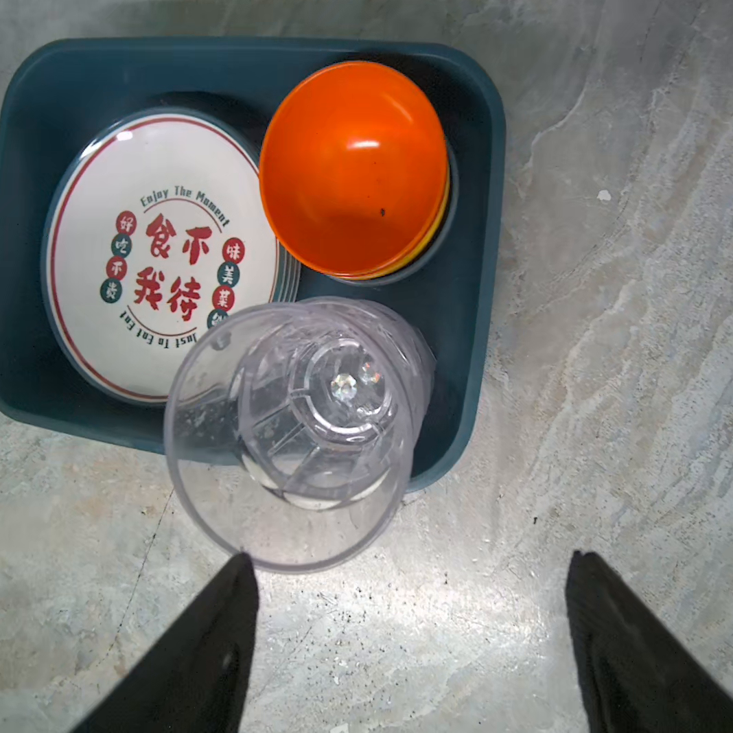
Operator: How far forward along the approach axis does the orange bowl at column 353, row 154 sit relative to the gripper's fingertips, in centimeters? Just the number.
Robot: 23.8
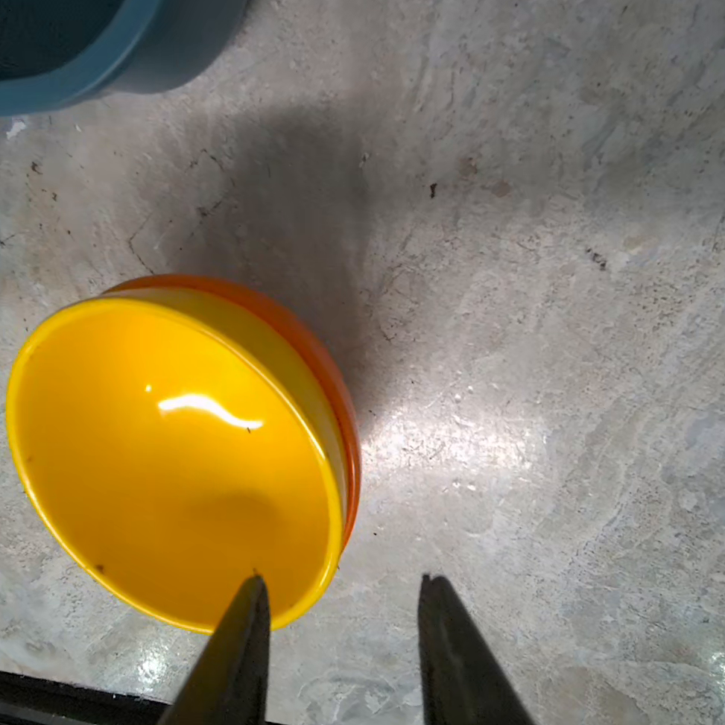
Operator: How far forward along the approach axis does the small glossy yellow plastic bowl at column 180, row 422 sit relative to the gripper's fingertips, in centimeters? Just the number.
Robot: 9.4
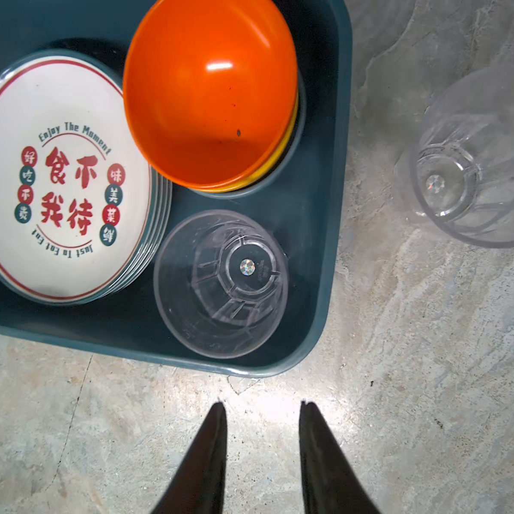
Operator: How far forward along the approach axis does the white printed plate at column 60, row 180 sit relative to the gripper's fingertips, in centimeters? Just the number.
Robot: 20.2
